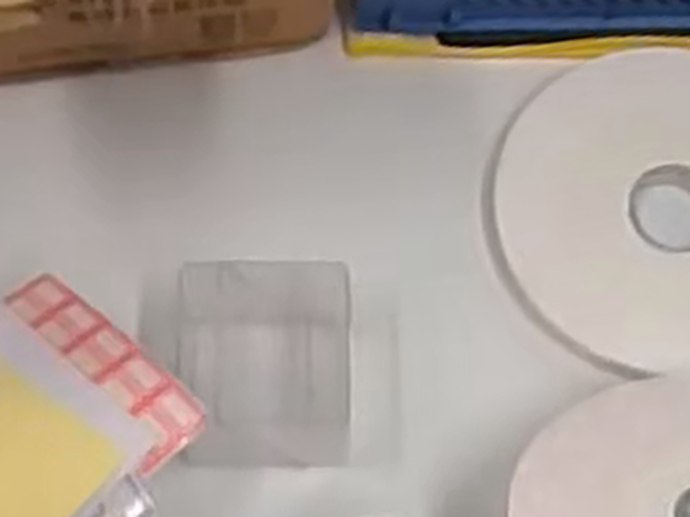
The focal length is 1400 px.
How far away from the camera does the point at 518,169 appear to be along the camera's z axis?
0.742m

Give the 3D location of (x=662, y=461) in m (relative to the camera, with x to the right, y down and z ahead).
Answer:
(0.138, 0.089, 0.614)

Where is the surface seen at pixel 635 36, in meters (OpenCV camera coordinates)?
(0.152, -0.115, 0.760)

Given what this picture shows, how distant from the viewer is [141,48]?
2.433 feet

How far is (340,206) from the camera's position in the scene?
0.743 m

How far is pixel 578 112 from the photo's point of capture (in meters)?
0.751

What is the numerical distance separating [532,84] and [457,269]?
11.1cm

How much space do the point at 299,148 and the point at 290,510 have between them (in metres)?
0.200

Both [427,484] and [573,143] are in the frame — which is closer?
[427,484]

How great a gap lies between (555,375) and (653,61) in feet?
0.593

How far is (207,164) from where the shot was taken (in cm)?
75.8

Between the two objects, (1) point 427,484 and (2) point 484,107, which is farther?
(2) point 484,107

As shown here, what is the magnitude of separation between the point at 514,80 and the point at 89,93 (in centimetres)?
22.7

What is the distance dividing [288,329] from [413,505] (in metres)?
0.112

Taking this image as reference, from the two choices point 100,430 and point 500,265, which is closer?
point 100,430

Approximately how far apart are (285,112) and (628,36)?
185 mm

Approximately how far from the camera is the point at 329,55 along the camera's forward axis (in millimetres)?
764

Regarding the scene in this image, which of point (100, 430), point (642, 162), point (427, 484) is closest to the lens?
point (100, 430)

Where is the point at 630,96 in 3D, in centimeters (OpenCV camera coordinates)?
(14.8, -8.3, 75.3)

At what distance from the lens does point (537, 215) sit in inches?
28.81

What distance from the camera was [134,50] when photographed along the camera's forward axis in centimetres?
74.3

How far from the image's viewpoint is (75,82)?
0.760 m

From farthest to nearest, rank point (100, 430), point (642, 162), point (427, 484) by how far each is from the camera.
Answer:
point (642, 162) → point (427, 484) → point (100, 430)
